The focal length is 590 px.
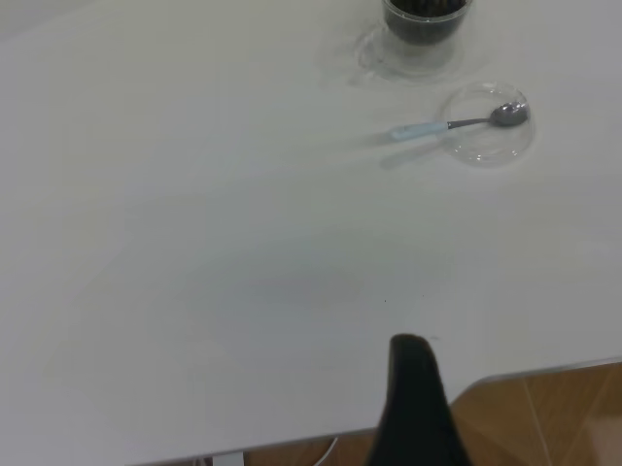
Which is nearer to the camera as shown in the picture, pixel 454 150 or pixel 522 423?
pixel 454 150

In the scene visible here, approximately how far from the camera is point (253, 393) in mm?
462

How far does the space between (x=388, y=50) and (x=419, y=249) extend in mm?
221

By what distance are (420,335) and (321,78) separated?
275mm

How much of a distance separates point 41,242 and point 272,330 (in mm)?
220

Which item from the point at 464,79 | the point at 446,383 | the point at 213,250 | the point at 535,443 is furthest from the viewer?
the point at 535,443

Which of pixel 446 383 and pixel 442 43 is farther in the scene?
pixel 442 43

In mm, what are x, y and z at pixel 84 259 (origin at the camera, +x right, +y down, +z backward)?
(-201, 17, -515)

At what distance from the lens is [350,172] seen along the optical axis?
0.545m

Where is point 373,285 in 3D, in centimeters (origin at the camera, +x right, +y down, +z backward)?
(4.7, 3.9, -49.7)

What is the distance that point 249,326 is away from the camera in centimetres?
48.5

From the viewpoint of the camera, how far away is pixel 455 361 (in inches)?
18.43

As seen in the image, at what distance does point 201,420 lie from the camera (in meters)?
0.455

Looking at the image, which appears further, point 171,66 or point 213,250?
point 171,66

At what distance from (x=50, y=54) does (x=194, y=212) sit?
0.247 meters

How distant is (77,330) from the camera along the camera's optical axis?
1.602ft

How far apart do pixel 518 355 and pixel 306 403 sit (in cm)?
17.0

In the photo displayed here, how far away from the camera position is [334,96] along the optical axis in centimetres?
58.2

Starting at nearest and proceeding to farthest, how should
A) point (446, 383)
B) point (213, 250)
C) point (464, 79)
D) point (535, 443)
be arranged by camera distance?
point (446, 383)
point (213, 250)
point (464, 79)
point (535, 443)

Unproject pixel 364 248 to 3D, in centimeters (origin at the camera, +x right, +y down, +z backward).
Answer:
(4.1, 0.7, -51.2)

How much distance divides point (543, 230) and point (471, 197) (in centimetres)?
6.6

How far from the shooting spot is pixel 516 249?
0.507 meters

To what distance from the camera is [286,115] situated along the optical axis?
1.884ft
